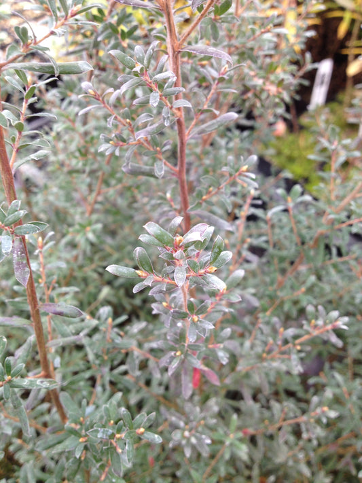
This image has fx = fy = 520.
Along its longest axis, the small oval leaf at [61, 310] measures 1.9 cm.
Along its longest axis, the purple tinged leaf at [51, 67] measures 3.4 cm.
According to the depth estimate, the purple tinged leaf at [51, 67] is 20.1 cm from the camera.
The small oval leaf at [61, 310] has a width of 0.5 cm.
